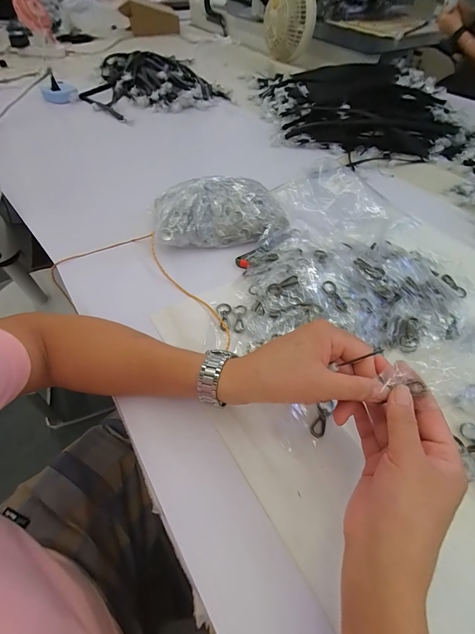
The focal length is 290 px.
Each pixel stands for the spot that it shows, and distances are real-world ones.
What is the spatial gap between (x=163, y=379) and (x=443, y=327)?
0.384 m

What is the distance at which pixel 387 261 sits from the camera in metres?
0.461

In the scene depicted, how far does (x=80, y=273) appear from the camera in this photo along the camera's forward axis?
1.644 ft

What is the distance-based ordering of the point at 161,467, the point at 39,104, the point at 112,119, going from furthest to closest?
the point at 112,119
the point at 39,104
the point at 161,467

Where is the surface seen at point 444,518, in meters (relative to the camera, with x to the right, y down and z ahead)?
(0.143, 0.140, 0.200)

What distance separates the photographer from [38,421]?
3.546 feet

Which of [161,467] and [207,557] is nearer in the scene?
[207,557]

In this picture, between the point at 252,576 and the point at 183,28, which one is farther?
the point at 183,28

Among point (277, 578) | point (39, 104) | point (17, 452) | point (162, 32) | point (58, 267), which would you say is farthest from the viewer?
point (162, 32)

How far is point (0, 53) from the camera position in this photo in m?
1.331

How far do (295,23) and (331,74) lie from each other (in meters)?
0.245

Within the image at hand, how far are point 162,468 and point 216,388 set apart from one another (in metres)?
0.124

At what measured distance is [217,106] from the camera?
988mm

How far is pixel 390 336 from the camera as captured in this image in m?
0.399

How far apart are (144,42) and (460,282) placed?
2051 millimetres

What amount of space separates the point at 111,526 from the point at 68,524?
0.180ft

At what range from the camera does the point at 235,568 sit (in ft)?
0.901

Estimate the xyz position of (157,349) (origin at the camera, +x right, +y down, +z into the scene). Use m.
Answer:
(-0.088, 0.036, 0.316)

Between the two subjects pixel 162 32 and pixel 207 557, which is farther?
pixel 162 32

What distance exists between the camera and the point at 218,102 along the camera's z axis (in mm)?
1003

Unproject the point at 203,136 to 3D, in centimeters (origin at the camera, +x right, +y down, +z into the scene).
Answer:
(-11.9, -63.4, 101.4)

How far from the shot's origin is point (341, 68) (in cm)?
102.5

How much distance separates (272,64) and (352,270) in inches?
46.75
